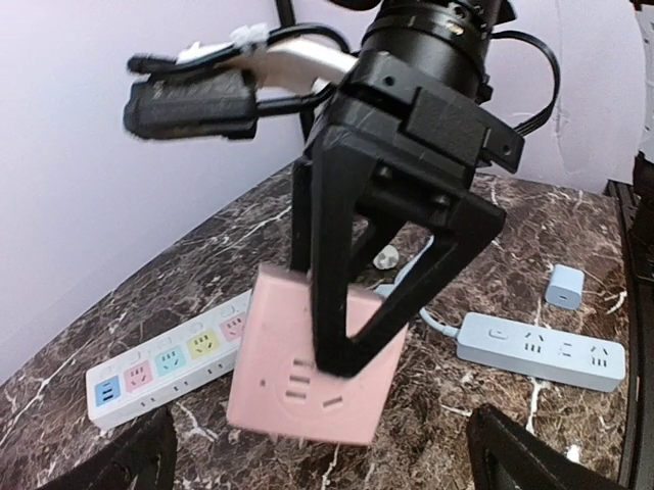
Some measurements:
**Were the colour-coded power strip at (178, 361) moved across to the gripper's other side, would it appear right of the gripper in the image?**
yes

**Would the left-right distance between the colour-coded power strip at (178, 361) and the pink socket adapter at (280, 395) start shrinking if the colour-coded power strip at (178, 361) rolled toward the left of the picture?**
no

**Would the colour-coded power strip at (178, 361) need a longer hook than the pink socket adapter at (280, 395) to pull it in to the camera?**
yes

